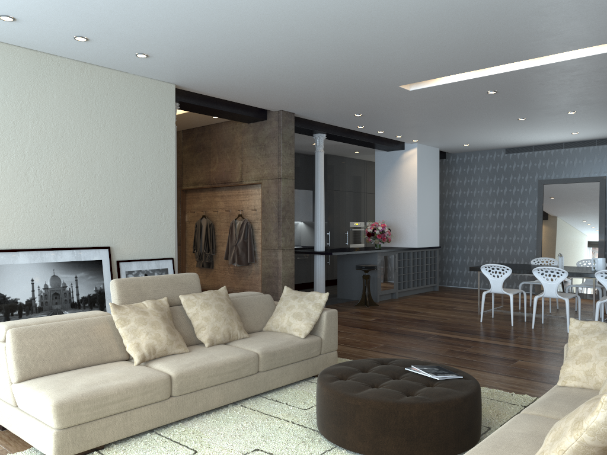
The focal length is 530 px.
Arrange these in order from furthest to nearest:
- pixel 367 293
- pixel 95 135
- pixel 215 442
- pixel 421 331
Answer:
1. pixel 367 293
2. pixel 421 331
3. pixel 95 135
4. pixel 215 442

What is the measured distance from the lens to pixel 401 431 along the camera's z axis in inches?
115

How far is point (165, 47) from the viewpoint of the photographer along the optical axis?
4.85 m

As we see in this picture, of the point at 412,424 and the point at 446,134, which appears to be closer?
the point at 412,424

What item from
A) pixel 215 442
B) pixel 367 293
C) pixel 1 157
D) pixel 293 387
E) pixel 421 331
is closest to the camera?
pixel 215 442

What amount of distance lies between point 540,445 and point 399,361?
61.9 inches

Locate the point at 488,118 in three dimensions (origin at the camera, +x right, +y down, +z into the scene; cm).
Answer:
(283, -166, 803)

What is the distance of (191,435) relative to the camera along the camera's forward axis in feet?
10.9

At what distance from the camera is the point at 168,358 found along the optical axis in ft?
12.4

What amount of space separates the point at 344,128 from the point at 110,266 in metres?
4.94

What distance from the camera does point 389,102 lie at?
7.00m

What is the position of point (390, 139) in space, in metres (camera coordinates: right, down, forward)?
(1.69, -1.70, 10.14)

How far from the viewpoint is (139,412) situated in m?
3.27

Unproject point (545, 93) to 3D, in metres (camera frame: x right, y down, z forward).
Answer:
(3.01, -1.66, 6.53)

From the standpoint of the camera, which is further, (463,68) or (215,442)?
(463,68)

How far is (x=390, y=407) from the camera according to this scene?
9.65 feet

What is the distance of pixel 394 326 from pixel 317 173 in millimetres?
2976

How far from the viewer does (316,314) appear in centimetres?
466

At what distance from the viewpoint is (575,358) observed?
319 cm

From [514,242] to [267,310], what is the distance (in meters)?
7.62

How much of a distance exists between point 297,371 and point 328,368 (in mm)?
819

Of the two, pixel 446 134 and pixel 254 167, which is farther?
pixel 446 134

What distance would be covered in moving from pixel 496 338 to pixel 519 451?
434 cm
